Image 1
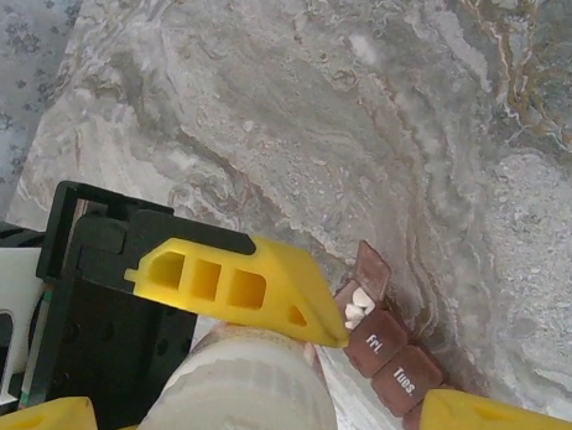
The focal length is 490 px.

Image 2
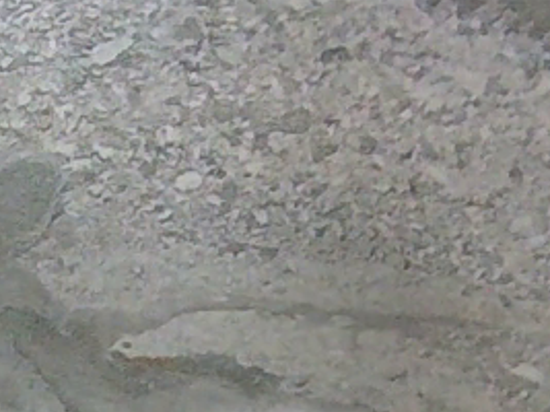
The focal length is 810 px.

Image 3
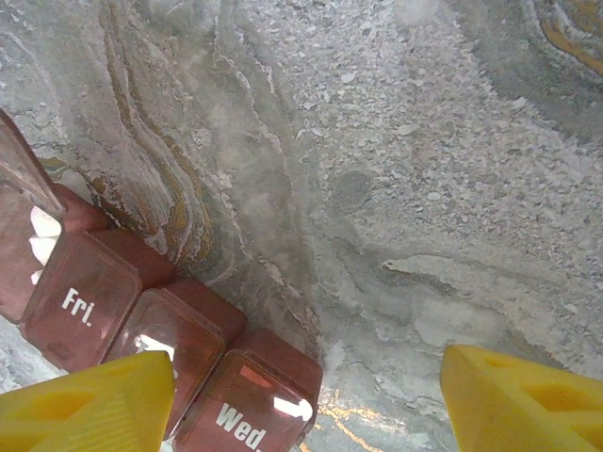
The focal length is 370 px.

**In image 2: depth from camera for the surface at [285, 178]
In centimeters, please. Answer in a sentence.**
The surface at [285, 178] appears at a camera distance of 10.5 cm.

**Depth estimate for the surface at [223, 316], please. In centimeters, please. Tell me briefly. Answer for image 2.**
The depth of the surface at [223, 316] is 10.4 cm.

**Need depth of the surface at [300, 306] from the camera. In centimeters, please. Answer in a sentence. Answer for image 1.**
The picture puts the surface at [300, 306] at a depth of 13.3 cm.

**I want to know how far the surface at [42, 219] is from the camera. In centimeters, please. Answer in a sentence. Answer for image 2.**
Measured from the camera, the surface at [42, 219] is 10.7 cm away.

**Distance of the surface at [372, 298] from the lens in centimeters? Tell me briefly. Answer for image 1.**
The depth of the surface at [372, 298] is 31.2 cm.

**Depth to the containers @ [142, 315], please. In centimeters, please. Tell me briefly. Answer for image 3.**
The camera is separated from the containers @ [142, 315] by 10.0 cm.

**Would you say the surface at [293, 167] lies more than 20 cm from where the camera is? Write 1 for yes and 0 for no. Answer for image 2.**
0

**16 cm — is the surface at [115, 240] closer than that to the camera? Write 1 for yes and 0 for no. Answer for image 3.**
1

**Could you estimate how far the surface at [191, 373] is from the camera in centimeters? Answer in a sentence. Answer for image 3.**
Along the camera's viewing axis, the surface at [191, 373] is 9.9 cm out.

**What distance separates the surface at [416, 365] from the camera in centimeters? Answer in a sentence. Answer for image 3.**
Looking through the camera, the surface at [416, 365] is about 11.0 cm away.

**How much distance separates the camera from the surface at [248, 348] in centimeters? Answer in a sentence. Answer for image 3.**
In camera coordinates, the surface at [248, 348] has a depth of 9.9 cm.

